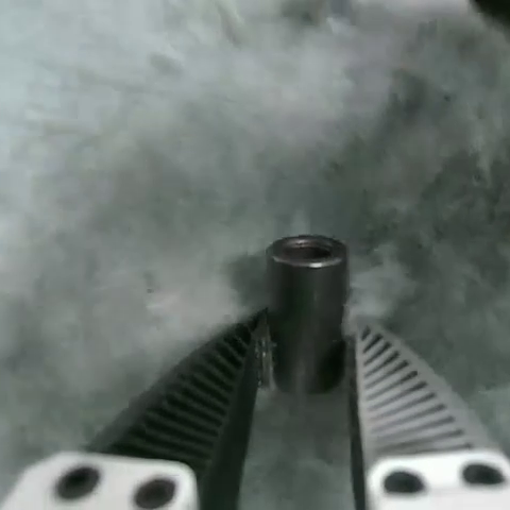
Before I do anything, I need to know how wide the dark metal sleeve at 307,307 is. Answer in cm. Roughly 1.8cm.
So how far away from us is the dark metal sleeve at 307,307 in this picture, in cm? 11.2cm from the camera.
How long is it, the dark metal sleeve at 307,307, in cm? It's about 3.9cm long.
